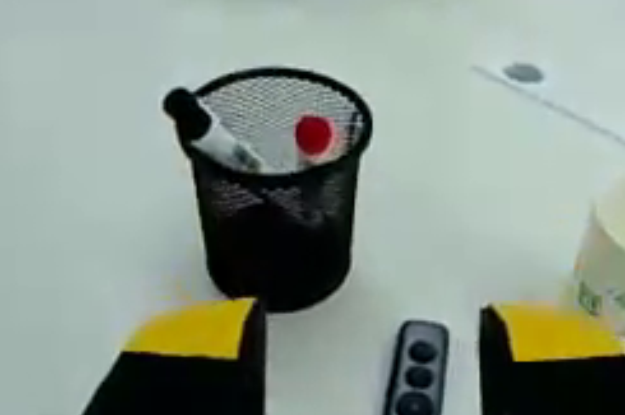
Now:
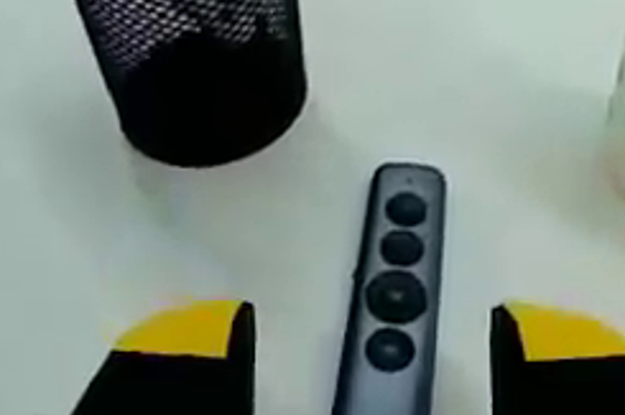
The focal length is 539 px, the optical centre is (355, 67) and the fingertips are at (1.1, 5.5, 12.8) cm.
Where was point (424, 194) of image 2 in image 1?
[434, 342]
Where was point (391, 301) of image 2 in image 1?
[411, 410]
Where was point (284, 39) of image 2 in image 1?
[341, 230]
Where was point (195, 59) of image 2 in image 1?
[266, 225]
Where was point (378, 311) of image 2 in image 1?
out of view
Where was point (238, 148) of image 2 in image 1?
[299, 301]
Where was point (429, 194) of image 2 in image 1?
[437, 342]
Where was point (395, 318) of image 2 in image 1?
out of view
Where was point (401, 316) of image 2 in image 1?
out of view
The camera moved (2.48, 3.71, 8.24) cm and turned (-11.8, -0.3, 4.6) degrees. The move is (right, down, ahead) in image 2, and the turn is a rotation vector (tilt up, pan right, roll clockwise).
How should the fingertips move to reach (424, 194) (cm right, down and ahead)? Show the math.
Match in image 1: (434, 342)
Lens distortion: too large to triangulate
Depth ≈ 16.6 cm
Right of the camera = (x - centre x) * depth / focal length = (424 - 355) * 16.6 / 539 = 2.1 cm
Down from the camera = (y - centre y) * depth / focal length = (194 - 67) * 16.6 / 539 = 3.9 cm
Offset = (right, down, depth) - fingertips = (2.1, 3.9, 16.6) - (1.1, 5.5, 12.8) = (1.0, -1.6, 3.8) cm
Would closing now pinch that exact spot? no
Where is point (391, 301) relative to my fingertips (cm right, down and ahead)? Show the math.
Match in image 1: (411, 410)
Lens distortion: too large to triangulate
Depth ≈ 13.9 cm
Right of the camera ≈ 1.0 cm
Down from the camera ≈ 6.5 cm
Offset = (right, down, depth) - fingertips = (1.0, 6.5, 13.9) - (1.1, 5.5, 12.8) = (-0.1, 1.0, 1.1) cm
Would closing now pinch that exact spot? maybe
